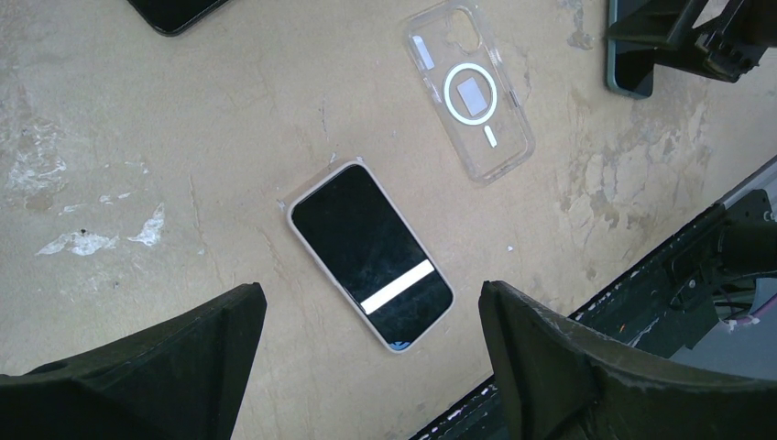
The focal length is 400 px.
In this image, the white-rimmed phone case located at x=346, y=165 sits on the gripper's left.
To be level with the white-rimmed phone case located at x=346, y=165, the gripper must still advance 0.154 meters.
